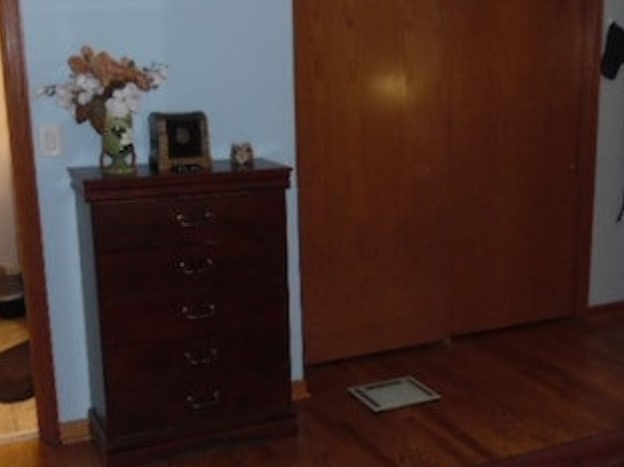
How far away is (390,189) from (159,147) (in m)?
1.39

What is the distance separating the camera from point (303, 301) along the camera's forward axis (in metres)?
4.28

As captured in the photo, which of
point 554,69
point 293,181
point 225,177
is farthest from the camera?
point 554,69

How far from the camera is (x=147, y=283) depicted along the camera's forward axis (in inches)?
127

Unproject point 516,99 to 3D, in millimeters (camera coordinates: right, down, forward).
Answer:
(1096, -723, 4511)

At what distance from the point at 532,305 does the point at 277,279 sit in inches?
78.2

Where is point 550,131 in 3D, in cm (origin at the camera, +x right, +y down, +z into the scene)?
(132, -57, 462)

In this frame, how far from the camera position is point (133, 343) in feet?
10.7

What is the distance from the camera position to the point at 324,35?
4.07 meters

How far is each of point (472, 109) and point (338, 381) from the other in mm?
1567

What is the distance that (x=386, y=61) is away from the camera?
4202 mm

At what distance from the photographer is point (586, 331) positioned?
4.72m

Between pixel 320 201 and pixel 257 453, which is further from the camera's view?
pixel 320 201

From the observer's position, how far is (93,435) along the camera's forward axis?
3559mm

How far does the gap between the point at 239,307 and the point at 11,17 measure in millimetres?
1321

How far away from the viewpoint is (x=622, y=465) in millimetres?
1746

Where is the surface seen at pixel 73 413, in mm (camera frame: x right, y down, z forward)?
(-948, 731, 3627)

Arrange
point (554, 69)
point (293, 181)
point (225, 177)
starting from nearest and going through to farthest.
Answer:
1. point (225, 177)
2. point (293, 181)
3. point (554, 69)

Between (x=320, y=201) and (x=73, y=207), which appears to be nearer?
(x=73, y=207)

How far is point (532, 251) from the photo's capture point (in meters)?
4.73

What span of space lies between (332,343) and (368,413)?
2.17 feet

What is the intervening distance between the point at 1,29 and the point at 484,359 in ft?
8.73
